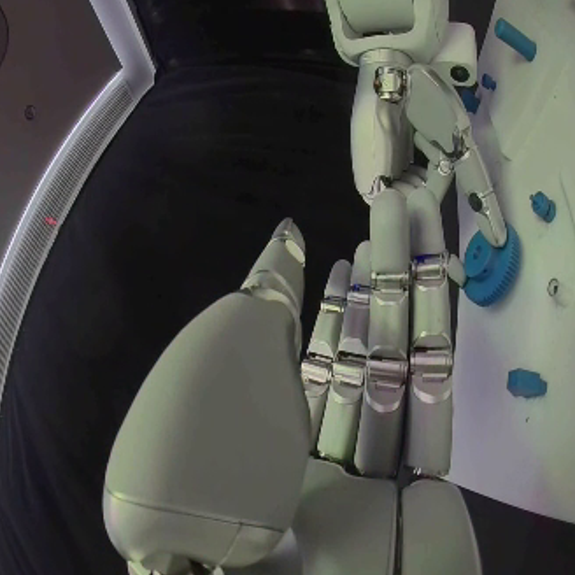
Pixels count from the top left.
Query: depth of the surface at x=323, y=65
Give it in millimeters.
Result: 1010 mm.
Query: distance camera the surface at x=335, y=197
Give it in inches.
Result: 28.8 in.
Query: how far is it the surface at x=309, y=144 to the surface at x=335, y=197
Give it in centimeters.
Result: 22.4 cm.
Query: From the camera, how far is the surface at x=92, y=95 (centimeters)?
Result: 90.3 cm.
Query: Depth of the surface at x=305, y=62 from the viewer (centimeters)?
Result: 104.1 cm.
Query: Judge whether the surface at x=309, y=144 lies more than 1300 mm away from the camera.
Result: No.
